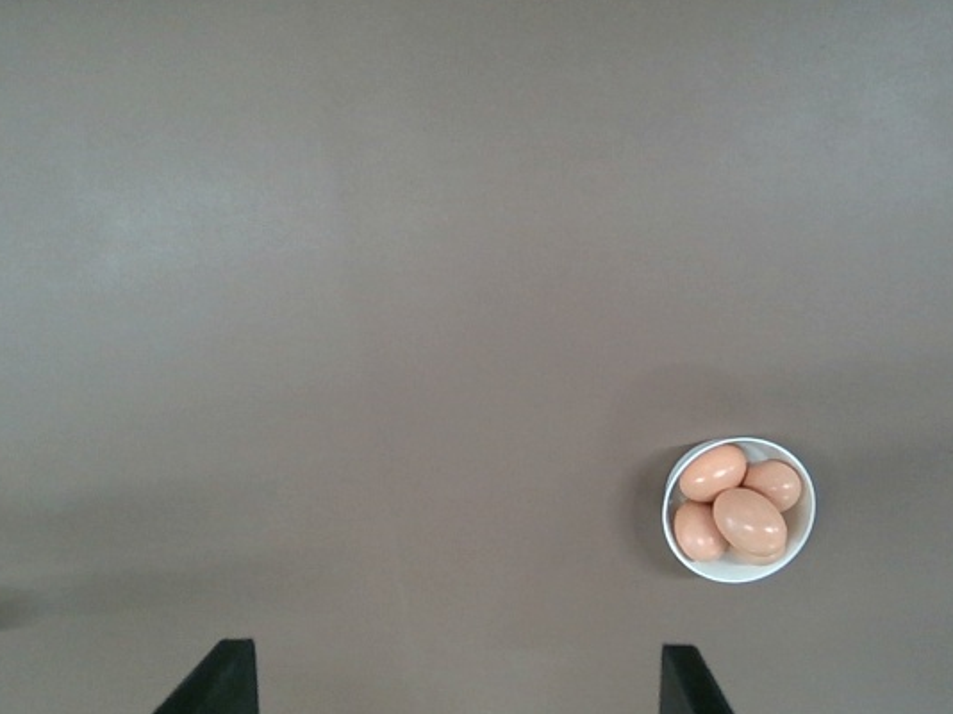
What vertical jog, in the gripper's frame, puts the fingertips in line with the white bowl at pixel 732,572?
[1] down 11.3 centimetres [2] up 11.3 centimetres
1
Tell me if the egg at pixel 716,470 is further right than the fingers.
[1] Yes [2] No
1
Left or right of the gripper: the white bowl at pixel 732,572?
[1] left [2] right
2
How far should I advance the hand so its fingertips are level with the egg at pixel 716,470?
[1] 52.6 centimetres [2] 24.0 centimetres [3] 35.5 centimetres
3
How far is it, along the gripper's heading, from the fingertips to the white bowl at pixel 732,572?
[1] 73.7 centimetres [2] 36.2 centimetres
2
